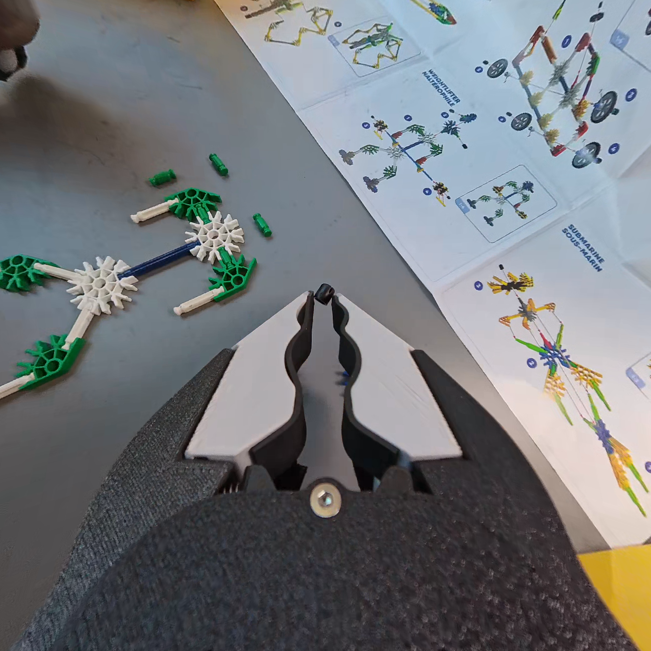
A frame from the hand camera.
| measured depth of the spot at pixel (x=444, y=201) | 0.213 metres |
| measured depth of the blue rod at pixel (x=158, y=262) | 0.179 metres |
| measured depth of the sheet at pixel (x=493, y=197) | 0.217 metres |
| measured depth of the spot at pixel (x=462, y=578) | 0.043 metres |
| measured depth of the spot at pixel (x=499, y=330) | 0.188 metres |
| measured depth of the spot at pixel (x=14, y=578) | 0.136 metres |
